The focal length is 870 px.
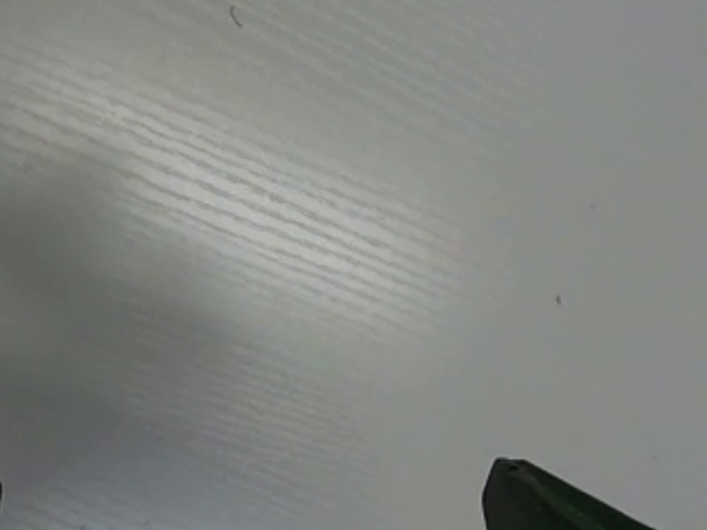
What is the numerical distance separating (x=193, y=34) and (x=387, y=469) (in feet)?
0.483

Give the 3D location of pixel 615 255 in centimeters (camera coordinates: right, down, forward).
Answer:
(8.5, -0.2, 29.9)

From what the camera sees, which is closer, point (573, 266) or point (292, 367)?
point (292, 367)

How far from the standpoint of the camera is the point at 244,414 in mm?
266

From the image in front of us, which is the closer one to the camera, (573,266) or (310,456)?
(310,456)

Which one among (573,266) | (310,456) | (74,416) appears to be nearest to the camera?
(74,416)

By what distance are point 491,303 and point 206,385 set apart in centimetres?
9.5

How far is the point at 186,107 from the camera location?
0.252 metres

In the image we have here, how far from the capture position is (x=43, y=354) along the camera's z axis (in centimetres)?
24.6

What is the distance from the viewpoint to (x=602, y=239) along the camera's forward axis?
0.297m

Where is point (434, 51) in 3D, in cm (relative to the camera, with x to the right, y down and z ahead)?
(2.3, -6.3, 27.3)

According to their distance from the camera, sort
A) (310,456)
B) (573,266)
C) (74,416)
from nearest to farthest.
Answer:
1. (74,416)
2. (310,456)
3. (573,266)

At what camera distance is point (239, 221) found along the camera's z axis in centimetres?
25.9

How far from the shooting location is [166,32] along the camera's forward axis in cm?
24.8

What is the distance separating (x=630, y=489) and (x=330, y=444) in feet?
0.368

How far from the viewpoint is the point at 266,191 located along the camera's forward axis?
26.1cm

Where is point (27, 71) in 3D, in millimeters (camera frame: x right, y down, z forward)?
(-90, -54, 238)

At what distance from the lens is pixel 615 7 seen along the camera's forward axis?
28.9 cm

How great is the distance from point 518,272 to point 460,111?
55 mm

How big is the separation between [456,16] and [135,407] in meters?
0.152

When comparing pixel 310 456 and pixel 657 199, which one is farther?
pixel 657 199

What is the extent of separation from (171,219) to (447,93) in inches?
3.64

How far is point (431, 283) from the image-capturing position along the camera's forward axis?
0.919ft
